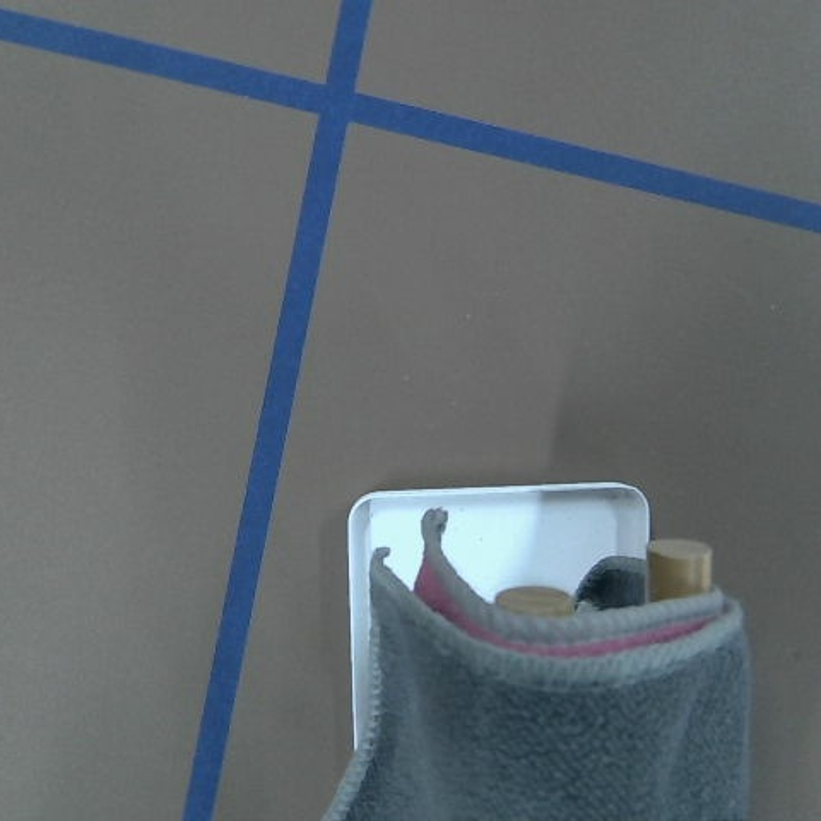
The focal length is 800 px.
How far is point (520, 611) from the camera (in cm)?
15.6
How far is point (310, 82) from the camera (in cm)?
26.6
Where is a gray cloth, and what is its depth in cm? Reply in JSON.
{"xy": [483, 734], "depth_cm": 15.2}
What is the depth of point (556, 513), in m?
0.28
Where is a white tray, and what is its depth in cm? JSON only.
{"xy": [532, 534], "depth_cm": 28.3}
